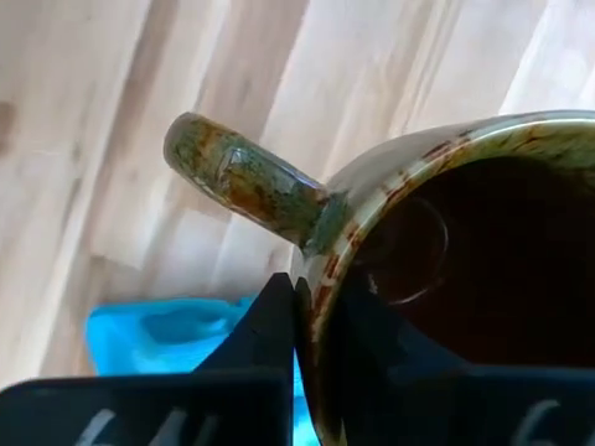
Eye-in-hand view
Estimate the true distance between the brown mug at x=455, y=248 and the surface at x=231, y=86. Use cm.
Answer:
Approximately 16.1 centimeters.
The brown mug at x=455, y=248 — depth? Use cm.
Answer:
It's 16.6 centimeters away.
how far is the surface at x=362, y=52 from the surface at x=249, y=259 in real life
Use cm.
Answer:
Straight line: 14.8 centimeters.
I'd like to know the distance between the surface at x=270, y=273 and the surface at x=253, y=239. Use cm.
Answer:
2.5 centimeters or so.
Out of the surface at x=538, y=281 and the surface at x=253, y=239, which one is the farther away?
Answer:
The farther one is the surface at x=253, y=239.
How far from the camera would you say the surface at x=231, y=86 is? Use cm.
Answer:
The camera is 24.5 centimeters from the surface at x=231, y=86.
